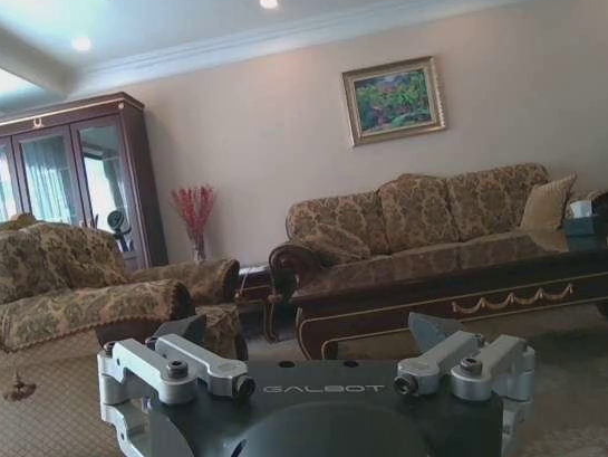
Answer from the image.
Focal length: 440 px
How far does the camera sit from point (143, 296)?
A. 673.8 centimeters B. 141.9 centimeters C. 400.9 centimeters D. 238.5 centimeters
B. 141.9 centimeters
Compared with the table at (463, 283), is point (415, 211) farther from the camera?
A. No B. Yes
B. Yes
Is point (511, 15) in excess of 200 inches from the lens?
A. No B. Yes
A. No
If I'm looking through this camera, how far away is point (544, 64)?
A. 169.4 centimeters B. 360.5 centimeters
B. 360.5 centimeters
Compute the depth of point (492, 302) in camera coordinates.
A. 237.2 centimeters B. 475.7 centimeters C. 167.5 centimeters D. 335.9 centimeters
C. 167.5 centimeters
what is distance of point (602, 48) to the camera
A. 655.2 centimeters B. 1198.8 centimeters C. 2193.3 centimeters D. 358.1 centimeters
D. 358.1 centimeters
